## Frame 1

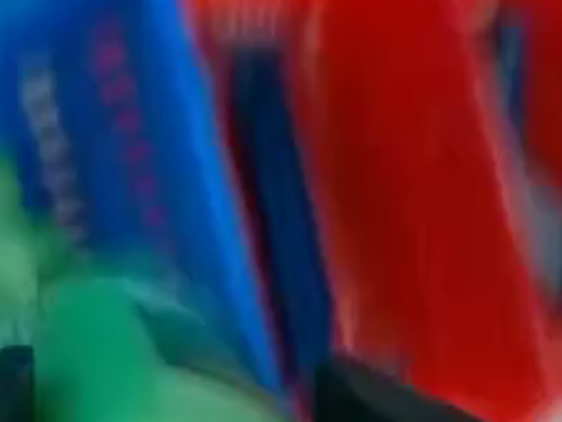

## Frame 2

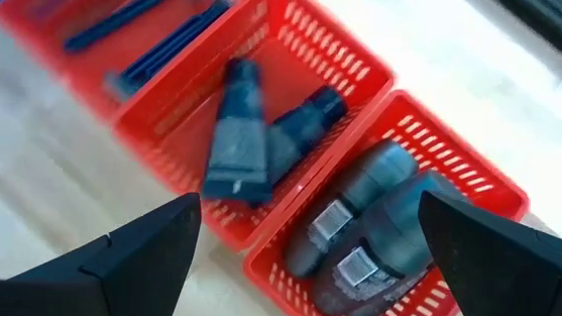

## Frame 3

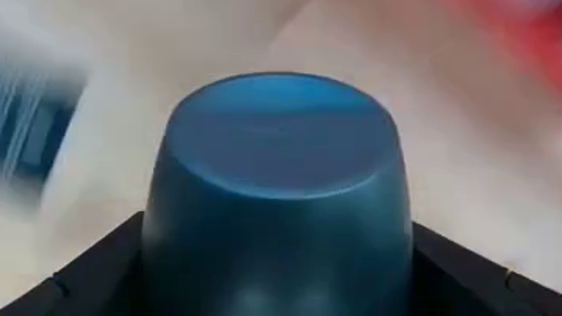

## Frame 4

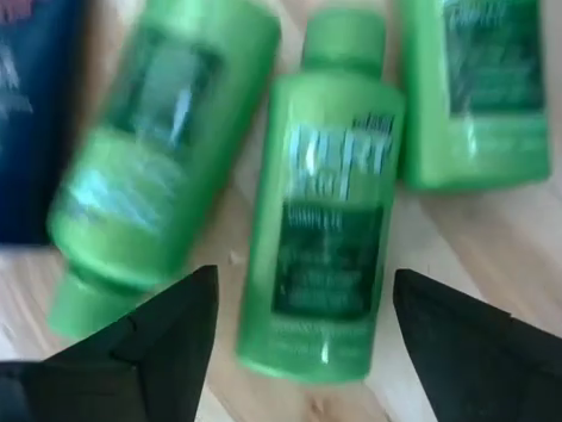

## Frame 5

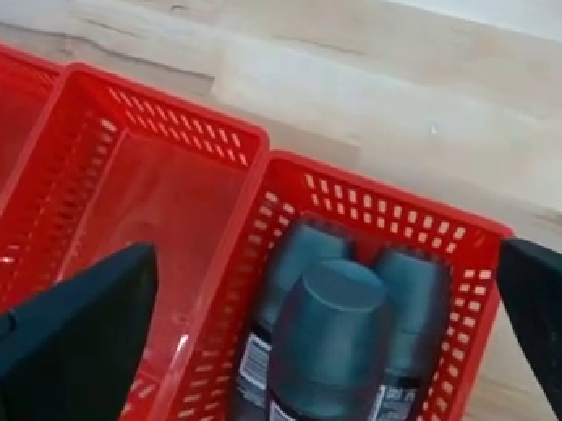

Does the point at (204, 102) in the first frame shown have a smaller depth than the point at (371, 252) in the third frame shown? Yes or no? No
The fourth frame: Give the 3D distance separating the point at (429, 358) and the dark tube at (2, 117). 0.121 m
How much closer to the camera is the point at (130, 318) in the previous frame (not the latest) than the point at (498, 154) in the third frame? 0.140 m
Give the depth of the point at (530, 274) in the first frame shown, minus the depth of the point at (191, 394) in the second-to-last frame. 0.171 m
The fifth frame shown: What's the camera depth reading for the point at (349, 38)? 0.293 m
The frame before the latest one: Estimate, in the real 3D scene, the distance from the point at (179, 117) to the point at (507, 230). 0.102 m
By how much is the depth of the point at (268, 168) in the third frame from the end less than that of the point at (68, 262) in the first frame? 0.114 m
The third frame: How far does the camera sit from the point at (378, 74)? 0.204 m
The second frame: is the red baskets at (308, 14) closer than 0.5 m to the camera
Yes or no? Yes
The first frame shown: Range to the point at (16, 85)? 0.194 m
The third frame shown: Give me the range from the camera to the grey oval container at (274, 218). 0.070 m
